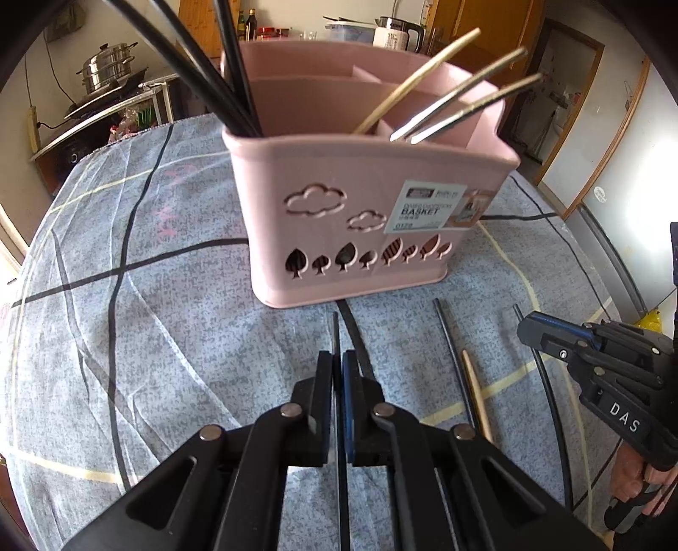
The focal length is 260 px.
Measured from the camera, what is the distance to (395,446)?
64mm

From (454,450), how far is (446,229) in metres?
0.122

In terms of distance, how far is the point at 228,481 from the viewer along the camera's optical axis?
0.059m

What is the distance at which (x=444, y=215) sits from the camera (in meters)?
0.130

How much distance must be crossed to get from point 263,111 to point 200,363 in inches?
5.38

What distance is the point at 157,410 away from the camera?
0.370 ft

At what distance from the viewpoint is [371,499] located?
0.347 feet

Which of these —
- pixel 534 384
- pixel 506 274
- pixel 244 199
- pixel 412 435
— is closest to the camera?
pixel 412 435

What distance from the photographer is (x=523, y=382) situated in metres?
0.149

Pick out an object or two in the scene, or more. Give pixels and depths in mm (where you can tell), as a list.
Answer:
- thin black chopstick (335, 326): 155 mm
- pink divided basket (339, 221): 116 mm
- steel pot (106, 71)
- loose black chopstick (455, 358): 154 mm
- wooden chopstick (476, 394): 141 mm

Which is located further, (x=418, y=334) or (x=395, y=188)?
(x=418, y=334)

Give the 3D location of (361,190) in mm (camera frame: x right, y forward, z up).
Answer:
(11, 103, 42)

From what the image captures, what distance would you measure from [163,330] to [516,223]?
0.363 metres

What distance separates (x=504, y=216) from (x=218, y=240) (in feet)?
0.984

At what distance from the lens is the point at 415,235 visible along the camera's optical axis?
0.141m

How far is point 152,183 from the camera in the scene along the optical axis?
0.699 ft

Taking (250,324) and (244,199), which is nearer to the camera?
(244,199)

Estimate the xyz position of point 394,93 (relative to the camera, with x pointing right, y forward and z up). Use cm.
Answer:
(3.0, 10.1, 9.9)
